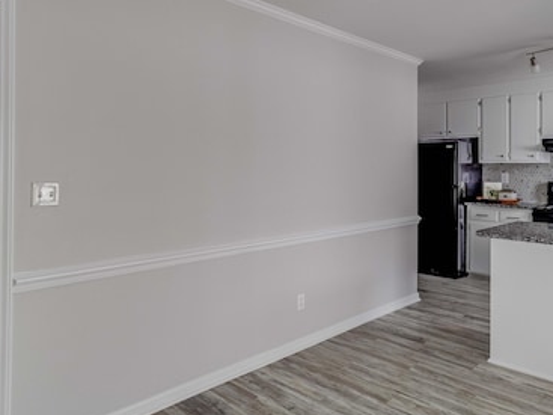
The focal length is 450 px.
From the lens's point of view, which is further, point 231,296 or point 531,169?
point 531,169

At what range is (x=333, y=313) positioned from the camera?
381 centimetres

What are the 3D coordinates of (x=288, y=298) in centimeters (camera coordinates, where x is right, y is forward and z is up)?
(10, 344, -66)

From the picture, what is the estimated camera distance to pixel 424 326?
12.9ft

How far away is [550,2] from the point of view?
2.81 m

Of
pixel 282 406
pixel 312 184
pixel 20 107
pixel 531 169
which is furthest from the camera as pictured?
pixel 531 169

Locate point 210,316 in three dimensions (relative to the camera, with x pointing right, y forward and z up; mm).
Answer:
(-403, 2976, -671)

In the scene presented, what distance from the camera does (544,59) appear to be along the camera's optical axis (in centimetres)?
428

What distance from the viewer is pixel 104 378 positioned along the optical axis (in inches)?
101

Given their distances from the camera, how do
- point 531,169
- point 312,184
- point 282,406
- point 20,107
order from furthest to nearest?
point 531,169, point 312,184, point 282,406, point 20,107

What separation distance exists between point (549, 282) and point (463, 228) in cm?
281

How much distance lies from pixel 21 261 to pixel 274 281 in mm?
1626

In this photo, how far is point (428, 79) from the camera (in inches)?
219

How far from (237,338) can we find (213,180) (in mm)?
1075

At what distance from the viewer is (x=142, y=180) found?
2.59m

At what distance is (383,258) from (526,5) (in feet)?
8.02

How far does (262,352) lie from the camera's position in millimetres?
3295

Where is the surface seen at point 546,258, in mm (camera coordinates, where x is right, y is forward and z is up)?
(1784, 2869, -337)

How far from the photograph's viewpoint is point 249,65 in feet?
9.97

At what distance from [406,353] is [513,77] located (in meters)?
3.75

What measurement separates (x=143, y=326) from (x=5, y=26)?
1.66 m

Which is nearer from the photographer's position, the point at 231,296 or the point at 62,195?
the point at 62,195

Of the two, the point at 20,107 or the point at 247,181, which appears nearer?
the point at 20,107
